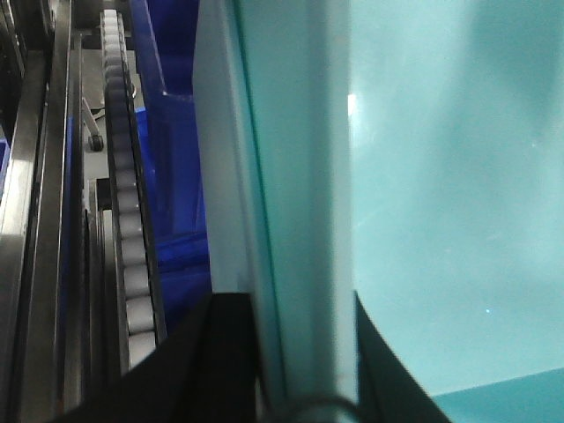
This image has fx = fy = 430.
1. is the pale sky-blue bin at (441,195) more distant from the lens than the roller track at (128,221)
no
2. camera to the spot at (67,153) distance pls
Estimated at 0.483 metres.
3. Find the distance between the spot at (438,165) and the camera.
Depth: 0.188 metres.
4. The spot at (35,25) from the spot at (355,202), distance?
Around 0.652 metres, point to point.
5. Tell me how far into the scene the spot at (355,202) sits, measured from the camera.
Somewhere near 0.206 metres.
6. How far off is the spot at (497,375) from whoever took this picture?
0.219 metres or so.
